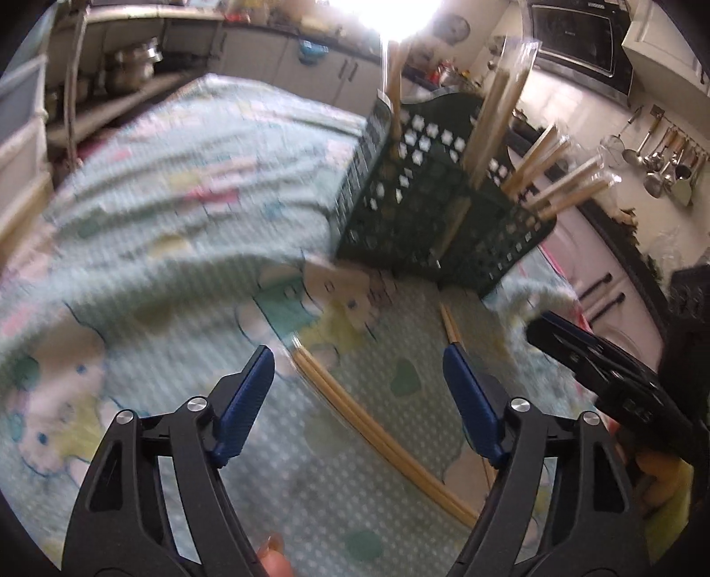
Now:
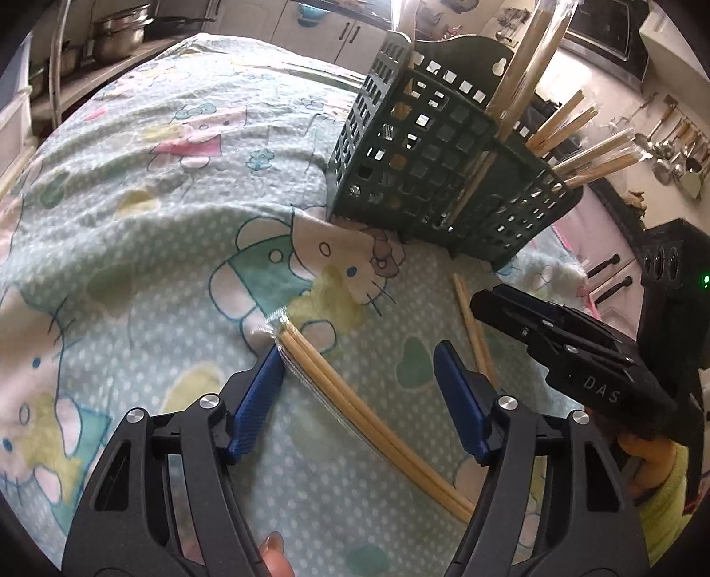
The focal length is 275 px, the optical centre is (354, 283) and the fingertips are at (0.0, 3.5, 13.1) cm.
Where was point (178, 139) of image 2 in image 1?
[201, 188]
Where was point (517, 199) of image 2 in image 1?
[495, 236]
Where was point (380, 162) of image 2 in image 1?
[374, 213]
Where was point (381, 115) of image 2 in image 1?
[372, 176]
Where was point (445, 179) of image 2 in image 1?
[429, 224]
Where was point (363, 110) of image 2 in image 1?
[359, 169]
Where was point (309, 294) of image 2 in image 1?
[316, 323]
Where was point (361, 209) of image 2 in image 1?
[359, 252]
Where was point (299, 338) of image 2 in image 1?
[309, 357]
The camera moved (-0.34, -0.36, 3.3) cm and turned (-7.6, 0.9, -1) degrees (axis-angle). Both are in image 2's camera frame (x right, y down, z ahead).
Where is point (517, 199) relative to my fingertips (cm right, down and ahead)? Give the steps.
Match in image 1: (495, 236)
Lens distortion: too large to triangulate
Depth ≈ 16.6 cm
Right of the camera ≈ 11.8 cm
Down from the camera ≈ -6.1 cm
From the fingertips = (right, down, depth) - fingertips = (11.8, -6.1, 16.6) - (0.0, 3.5, 13.1) = (11.8, -9.6, 3.5) cm
Between the fingers? no
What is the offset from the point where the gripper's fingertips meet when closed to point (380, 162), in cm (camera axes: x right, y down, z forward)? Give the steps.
Match in image 1: (374, 213)
Lens distortion: too large to triangulate
Depth ≈ 14.1 cm
Right of the camera ≈ 1.4 cm
Down from the camera ≈ -6.7 cm
From the fingertips = (right, down, depth) - fingertips = (1.4, -6.7, 14.1) - (0.0, 3.5, 13.1) = (1.4, -10.2, 1.0) cm
Between the fingers? no
